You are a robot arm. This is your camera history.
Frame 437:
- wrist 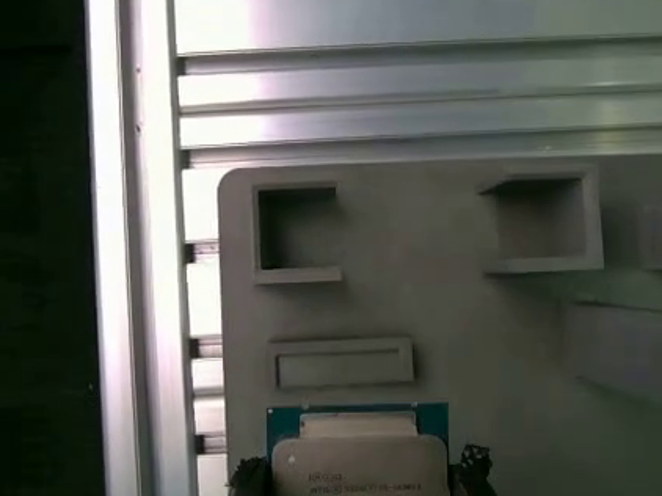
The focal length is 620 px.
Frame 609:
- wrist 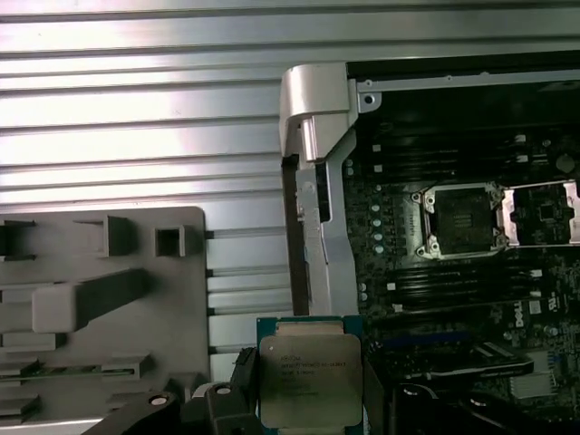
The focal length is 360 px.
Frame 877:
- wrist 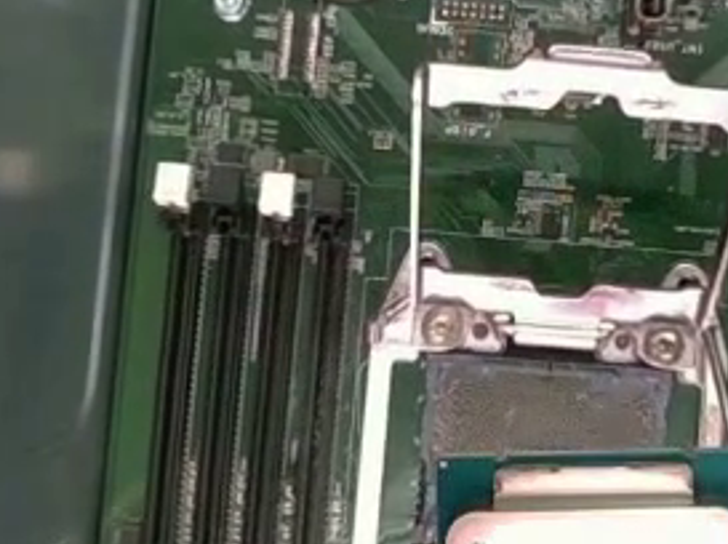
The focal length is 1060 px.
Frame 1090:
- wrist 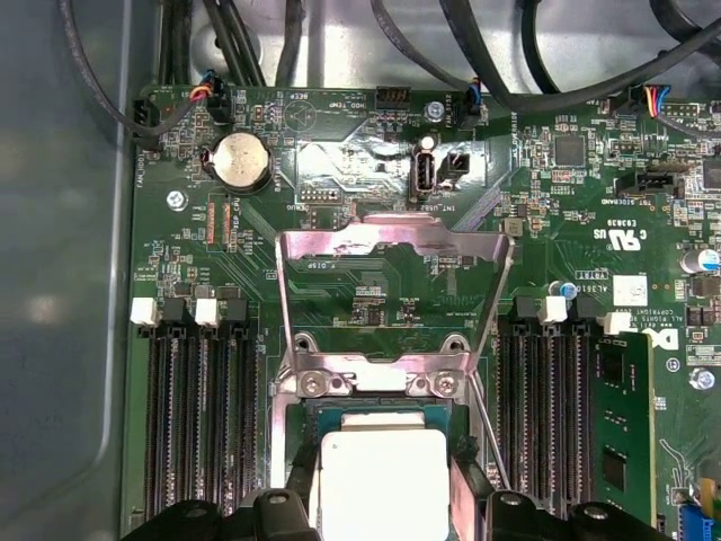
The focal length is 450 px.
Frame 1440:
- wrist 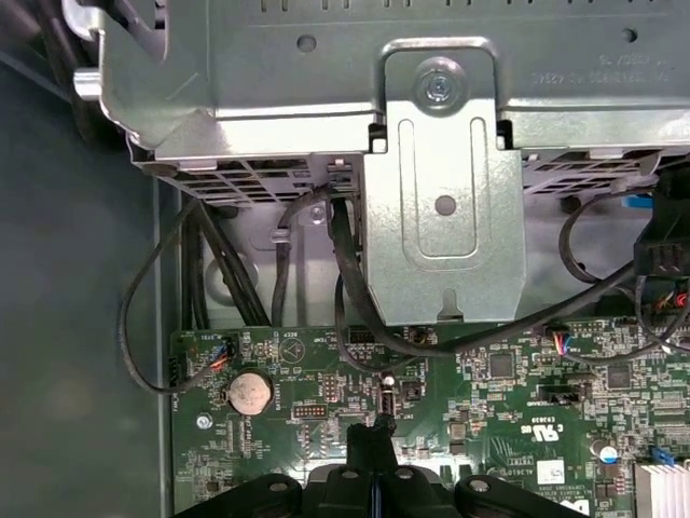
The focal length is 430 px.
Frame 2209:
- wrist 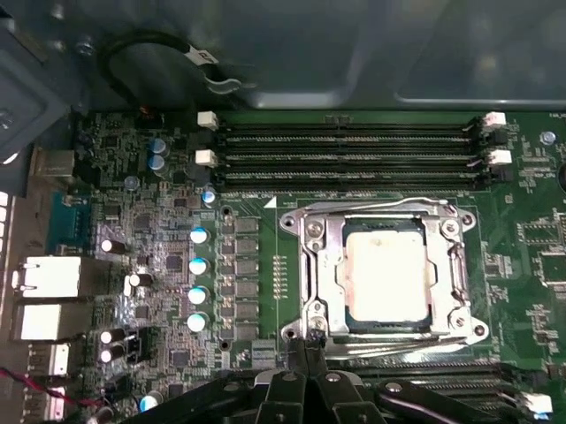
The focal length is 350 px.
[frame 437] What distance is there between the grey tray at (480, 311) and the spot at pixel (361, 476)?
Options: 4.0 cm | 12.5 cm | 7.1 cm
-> 12.5 cm
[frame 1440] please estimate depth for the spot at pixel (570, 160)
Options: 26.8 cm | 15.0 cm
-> 15.0 cm
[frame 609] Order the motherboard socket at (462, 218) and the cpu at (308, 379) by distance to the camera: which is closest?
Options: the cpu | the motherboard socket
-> the cpu
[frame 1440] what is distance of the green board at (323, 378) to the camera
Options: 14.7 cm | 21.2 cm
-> 21.2 cm
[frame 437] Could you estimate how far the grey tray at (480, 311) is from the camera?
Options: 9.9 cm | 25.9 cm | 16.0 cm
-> 25.9 cm
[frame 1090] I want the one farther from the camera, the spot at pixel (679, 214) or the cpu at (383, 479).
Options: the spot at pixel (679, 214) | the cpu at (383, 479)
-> the spot at pixel (679, 214)
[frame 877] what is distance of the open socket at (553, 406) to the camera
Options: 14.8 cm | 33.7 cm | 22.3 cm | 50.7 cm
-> 22.3 cm
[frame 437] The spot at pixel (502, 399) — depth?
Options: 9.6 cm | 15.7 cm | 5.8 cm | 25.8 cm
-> 25.8 cm
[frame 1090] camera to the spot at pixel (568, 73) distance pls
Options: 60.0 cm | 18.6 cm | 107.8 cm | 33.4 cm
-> 18.6 cm
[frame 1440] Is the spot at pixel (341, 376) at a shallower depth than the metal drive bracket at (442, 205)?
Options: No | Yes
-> No
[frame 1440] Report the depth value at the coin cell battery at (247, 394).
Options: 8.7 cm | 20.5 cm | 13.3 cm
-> 20.5 cm
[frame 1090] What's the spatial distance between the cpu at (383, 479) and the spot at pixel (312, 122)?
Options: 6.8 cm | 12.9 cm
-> 12.9 cm
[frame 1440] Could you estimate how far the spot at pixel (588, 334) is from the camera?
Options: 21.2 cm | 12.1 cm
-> 21.2 cm
